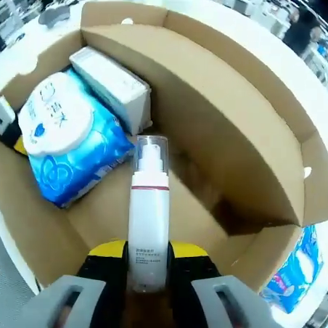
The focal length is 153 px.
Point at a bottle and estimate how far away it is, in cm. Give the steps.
Pixel: (148, 210)
Edges: (130, 214), (169, 214)
Span in the image = 169 − 130 = 39 px
True span ≈ 2.7 cm
Distance = focal length × true span ÷ span in the image = 153 × 2.7 ÷ 39 = 10.6 cm
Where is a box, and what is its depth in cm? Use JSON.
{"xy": [247, 163], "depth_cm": 8.0}
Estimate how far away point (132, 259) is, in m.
0.09
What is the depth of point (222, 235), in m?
0.14
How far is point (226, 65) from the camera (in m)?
0.14
